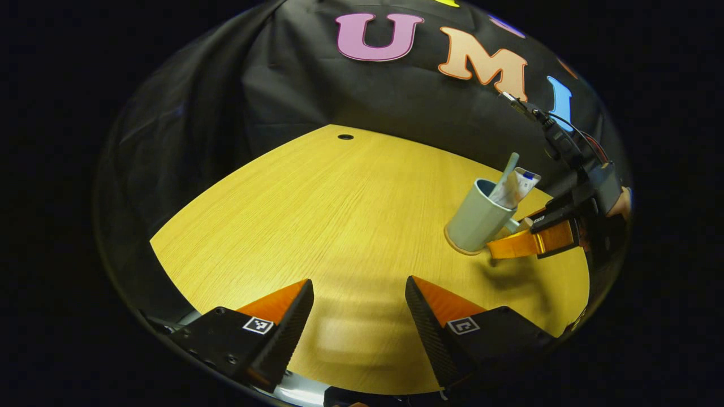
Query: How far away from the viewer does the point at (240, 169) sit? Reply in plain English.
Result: Roughly 373 millimetres from the viewpoint.
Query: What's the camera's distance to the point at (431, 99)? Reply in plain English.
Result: 449 millimetres.
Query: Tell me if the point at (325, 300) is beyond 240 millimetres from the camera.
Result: nope
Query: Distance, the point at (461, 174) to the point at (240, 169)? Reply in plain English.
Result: Approximately 614 millimetres.
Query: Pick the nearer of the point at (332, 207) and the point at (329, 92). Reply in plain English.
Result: It looks like the point at (332, 207) is nearer.
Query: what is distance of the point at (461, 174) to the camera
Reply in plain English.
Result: Maybe 478 millimetres.
